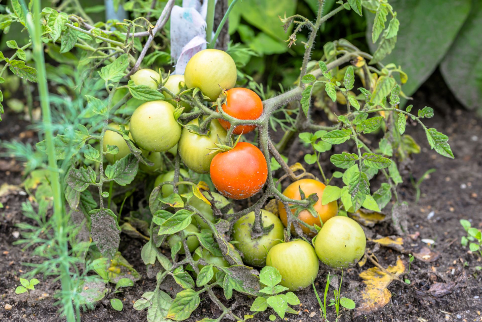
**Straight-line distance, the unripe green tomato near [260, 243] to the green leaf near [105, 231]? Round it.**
16 cm

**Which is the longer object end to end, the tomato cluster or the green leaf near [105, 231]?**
the tomato cluster

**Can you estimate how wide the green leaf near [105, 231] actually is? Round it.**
3 cm

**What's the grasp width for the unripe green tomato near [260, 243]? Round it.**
6 cm

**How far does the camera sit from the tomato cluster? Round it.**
60 cm

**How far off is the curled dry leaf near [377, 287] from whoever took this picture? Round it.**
67 cm

